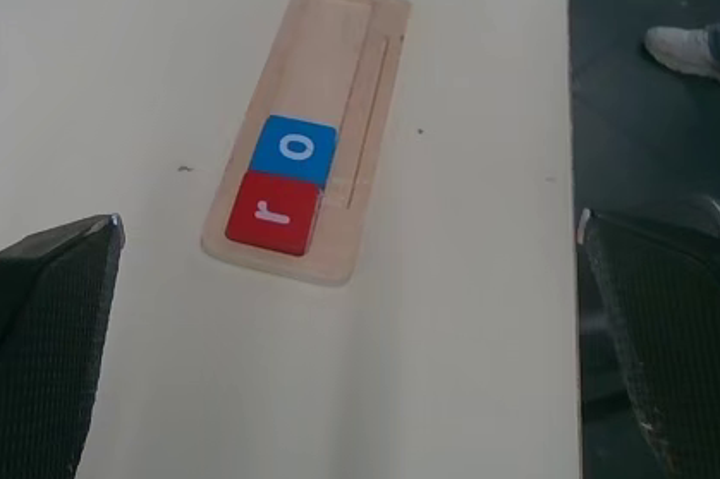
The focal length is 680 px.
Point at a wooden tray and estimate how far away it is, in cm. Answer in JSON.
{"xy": [334, 59], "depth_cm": 33.5}
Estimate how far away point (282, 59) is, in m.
0.33
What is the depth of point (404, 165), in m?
0.30
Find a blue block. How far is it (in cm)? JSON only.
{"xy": [294, 148], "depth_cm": 29.3}
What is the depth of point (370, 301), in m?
0.26
